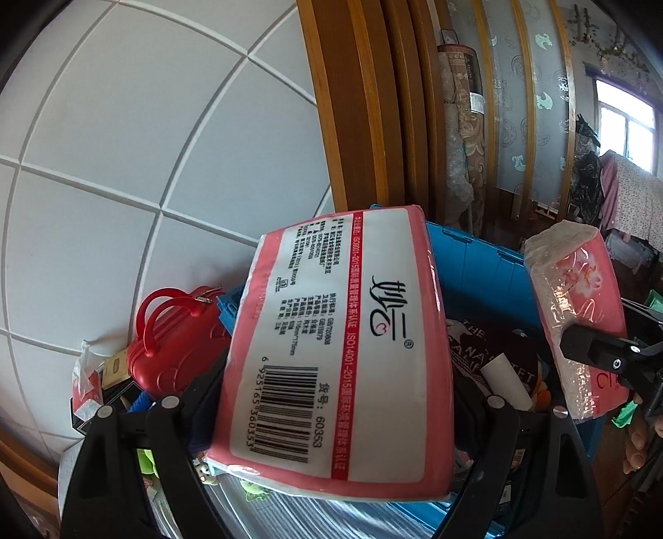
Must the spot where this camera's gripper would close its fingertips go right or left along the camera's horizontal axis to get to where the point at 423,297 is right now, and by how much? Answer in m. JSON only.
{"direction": "right", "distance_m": 0.032}

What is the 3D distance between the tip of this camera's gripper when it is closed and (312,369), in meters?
0.052

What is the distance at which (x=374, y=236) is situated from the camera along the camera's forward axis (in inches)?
4.12

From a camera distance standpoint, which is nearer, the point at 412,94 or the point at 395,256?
the point at 395,256

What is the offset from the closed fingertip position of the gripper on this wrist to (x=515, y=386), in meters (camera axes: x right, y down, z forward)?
(0.258, 0.113, 0.135)

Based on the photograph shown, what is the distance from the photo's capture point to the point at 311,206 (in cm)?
72.3

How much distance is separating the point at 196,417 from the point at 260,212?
0.620m

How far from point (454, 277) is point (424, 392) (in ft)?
1.535

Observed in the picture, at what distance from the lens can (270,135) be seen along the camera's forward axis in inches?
21.58

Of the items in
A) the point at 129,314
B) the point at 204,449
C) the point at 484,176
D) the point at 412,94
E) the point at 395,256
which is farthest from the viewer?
the point at 484,176

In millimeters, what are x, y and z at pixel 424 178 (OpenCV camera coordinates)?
(310, -342, 760)

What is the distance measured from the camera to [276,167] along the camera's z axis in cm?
59.9

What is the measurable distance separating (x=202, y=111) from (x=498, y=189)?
55.17 inches

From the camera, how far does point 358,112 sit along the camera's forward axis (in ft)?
1.788

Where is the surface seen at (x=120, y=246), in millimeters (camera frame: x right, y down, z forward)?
(-469, -78, 419)

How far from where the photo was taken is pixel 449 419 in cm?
6.1

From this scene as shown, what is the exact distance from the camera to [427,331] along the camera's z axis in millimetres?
77

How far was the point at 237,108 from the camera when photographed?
463mm

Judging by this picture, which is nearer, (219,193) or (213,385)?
(213,385)

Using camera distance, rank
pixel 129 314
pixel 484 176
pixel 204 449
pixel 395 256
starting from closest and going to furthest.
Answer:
pixel 204 449
pixel 395 256
pixel 129 314
pixel 484 176

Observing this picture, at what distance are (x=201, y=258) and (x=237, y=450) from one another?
1.938 ft

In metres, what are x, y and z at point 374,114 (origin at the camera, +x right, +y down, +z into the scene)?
(0.111, -0.430, 0.550)

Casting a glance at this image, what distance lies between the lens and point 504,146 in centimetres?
93.6

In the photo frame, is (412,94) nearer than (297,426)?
No

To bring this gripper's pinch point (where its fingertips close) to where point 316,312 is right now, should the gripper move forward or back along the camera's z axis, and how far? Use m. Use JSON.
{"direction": "back", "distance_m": 0.039}

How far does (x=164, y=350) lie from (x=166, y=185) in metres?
0.350
